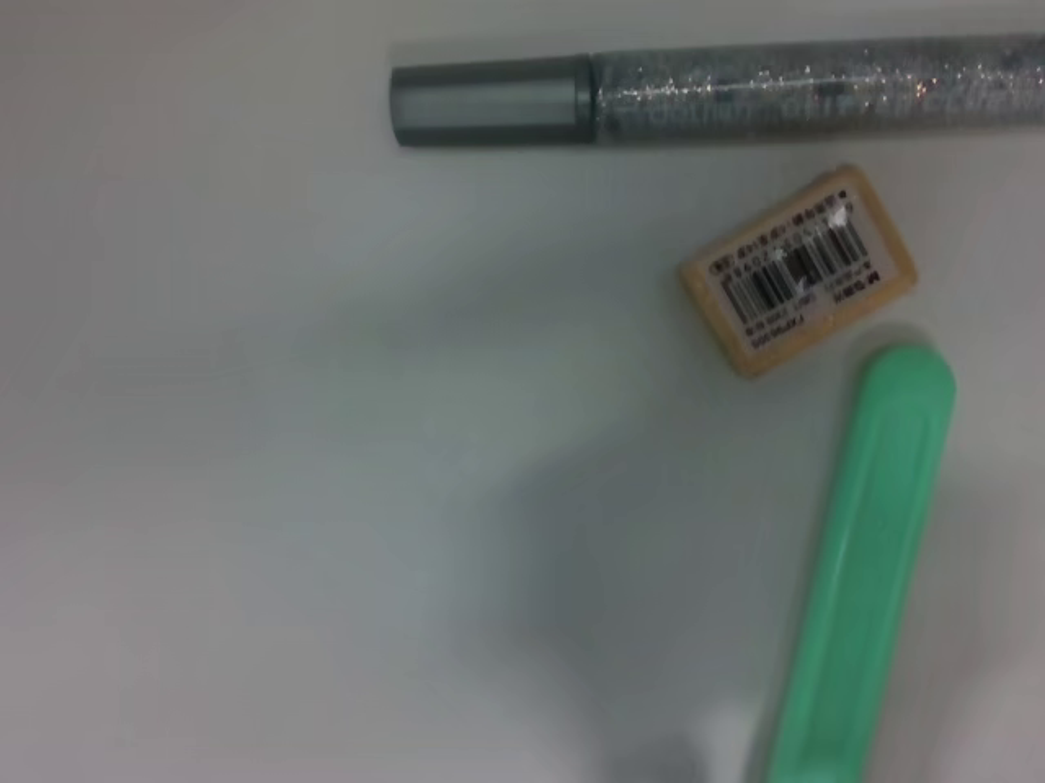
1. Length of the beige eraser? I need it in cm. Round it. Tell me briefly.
Somewhere around 3 cm.
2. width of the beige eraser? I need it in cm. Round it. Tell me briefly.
I'd put it at 2 cm.
